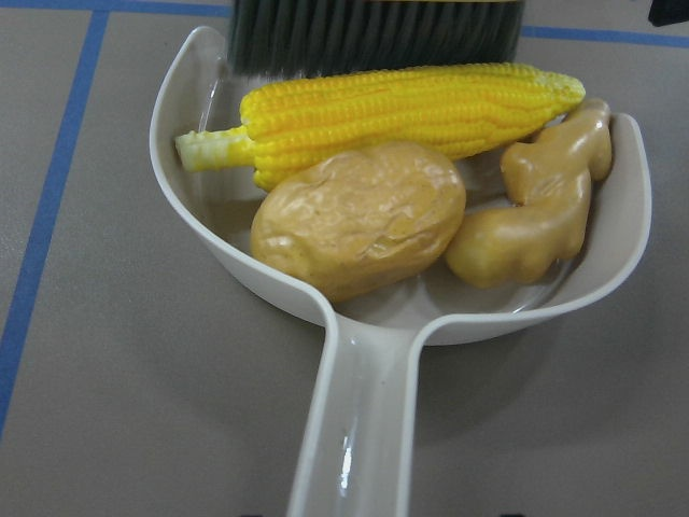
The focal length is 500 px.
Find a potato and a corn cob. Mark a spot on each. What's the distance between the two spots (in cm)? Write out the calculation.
Potato: pixel (367, 218), depth: about 19.8 cm
Corn cob: pixel (463, 110), depth: about 22.9 cm
Gap in the image plane: about 6.9 cm
Depth gap = 22.9 - 19.8 = 3.1 cm
Distance = sqrt(gap in the image plane^2 + depth gap^2) = sqrt(6.9^2 + 3.1^2) = 7.6 cm
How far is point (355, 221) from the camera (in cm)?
19.7
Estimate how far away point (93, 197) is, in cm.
24.7
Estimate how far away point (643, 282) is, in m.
0.252
